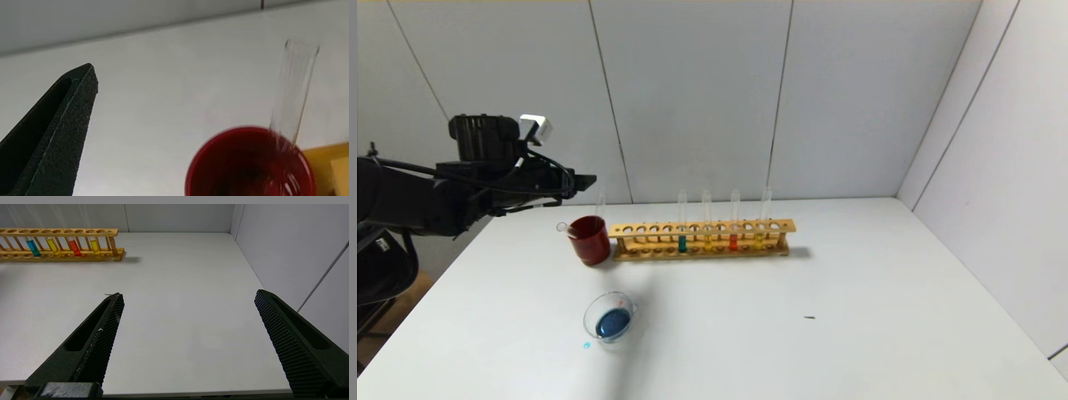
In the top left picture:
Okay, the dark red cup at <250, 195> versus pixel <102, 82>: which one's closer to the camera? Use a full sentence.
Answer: Between the dark red cup at <250, 195> and pixel <102, 82>, the one that comes first in depth is the dark red cup at <250, 195>.
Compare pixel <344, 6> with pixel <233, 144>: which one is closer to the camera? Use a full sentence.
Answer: Of pixel <344, 6> and pixel <233, 144>, the one in front from the camera's view is pixel <233, 144>.
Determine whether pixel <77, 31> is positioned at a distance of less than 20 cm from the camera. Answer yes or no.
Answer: No
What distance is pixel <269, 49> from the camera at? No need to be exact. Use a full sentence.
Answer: The z-distance from the camera to pixel <269, 49> is 38 cm.
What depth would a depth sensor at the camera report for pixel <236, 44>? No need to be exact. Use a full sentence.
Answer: Seen from the camera, pixel <236, 44> lies at a depth of 39 cm.
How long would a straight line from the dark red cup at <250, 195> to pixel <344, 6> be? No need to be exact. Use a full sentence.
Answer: The real-world distance between the dark red cup at <250, 195> and pixel <344, 6> is approximately 22 cm.
